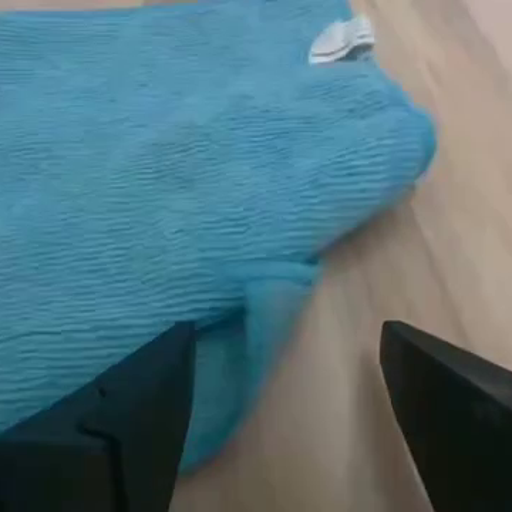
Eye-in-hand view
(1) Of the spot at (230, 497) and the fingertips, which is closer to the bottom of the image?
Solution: the spot at (230, 497)
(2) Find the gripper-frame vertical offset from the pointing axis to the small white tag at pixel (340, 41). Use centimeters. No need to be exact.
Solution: 7 centimeters up
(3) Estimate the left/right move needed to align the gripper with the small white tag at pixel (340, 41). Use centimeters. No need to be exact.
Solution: 2 centimeters right
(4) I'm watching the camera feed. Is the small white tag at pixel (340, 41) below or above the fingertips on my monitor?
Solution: above
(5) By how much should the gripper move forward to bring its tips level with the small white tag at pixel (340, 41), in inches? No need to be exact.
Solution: ~3 inches
